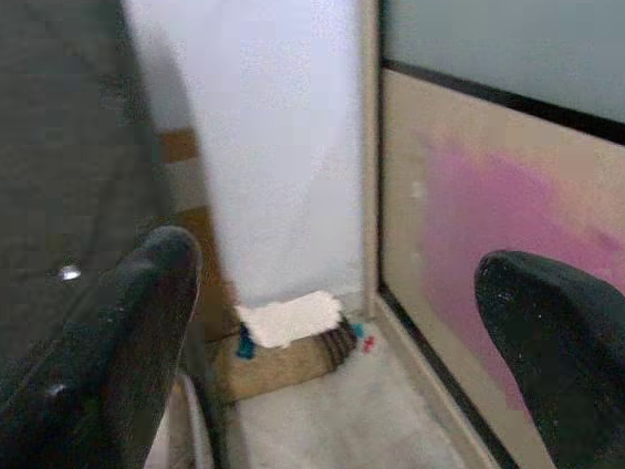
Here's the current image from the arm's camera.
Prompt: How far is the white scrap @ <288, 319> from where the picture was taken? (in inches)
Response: approximately 44.8 inches

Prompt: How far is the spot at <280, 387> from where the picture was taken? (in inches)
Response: approximately 42.2 inches

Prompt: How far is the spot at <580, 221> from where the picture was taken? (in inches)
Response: approximately 19.8 inches

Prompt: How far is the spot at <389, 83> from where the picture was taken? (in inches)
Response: approximately 35.5 inches

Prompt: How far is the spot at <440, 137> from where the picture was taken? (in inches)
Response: approximately 30.2 inches

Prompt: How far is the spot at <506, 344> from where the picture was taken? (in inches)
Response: approximately 3.6 inches

